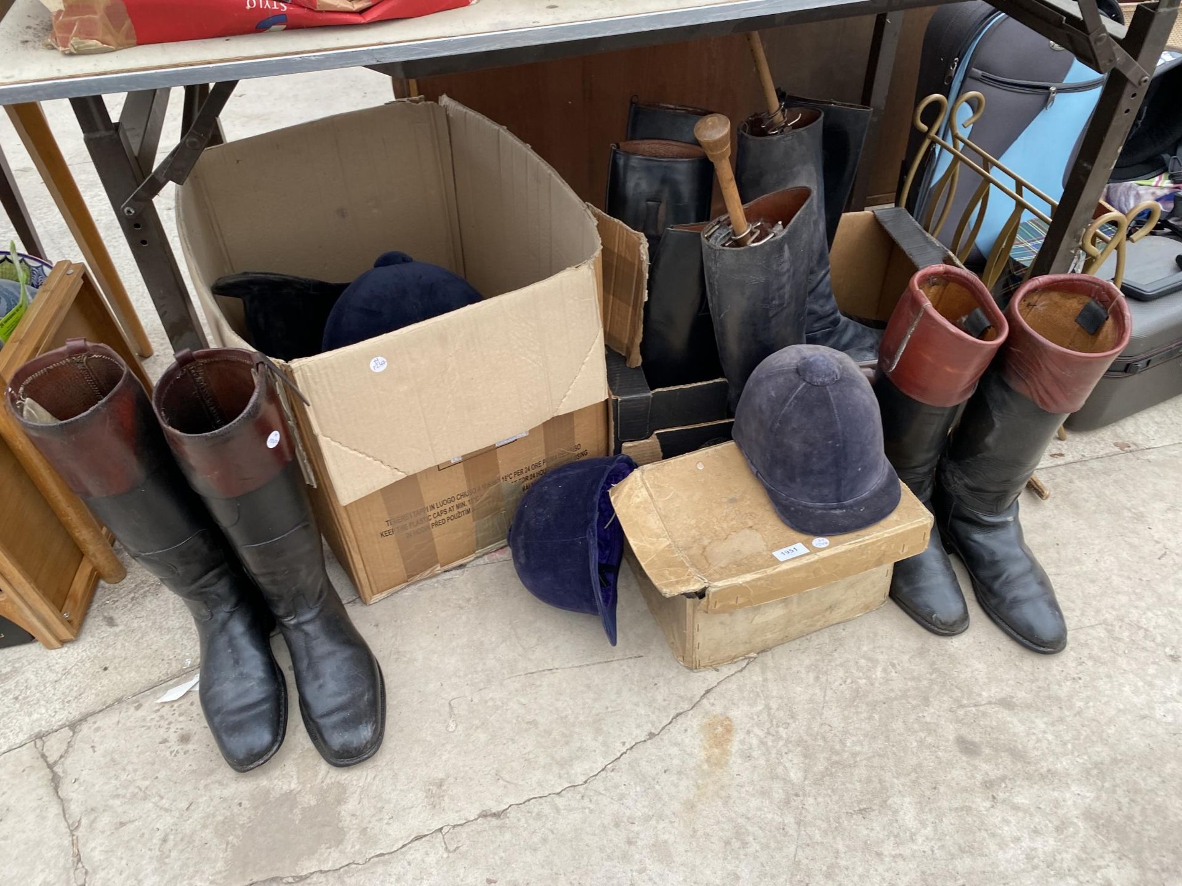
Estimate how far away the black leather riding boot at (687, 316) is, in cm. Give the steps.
Edges: (666, 228), (685, 384)
True size ≈ 28.7 cm
Size in pixels = √((685 − 666)² + (384 − 228)²) = 157 px
Focal length ≈ 770 px
Depth = focal length × true size ÷ size in pixels = 770 × 28.7 ÷ 157 = 140.8 cm
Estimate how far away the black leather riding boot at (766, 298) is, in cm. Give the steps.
Edges: (714, 219), (732, 410)
True size ≈ 31.7 cm
Size in pixels = √((732 − 714)² + (410 − 219)²) = 192 px
Depth = focal length × true size ÷ size in pixels = 770 × 31.7 ÷ 192 = 127.1 cm
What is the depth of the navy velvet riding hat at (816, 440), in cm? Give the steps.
Edges: (773, 353), (860, 529)
True size ≈ 28.8 cm
Size in pixels = √((860 − 773)² + (529 − 353)²) = 196 px
Depth = focal length × true size ÷ size in pixels = 770 × 28.8 ÷ 196 = 113.1 cm
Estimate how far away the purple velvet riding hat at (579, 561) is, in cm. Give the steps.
Edges: (629, 456), (609, 642)
True size ≈ 31.1 cm
Size in pixels = √((629 − 609)² + (642 − 456)²) = 187 px
Depth = focal length × true size ÷ size in pixels = 770 × 31.1 ÷ 187 = 128.1 cm
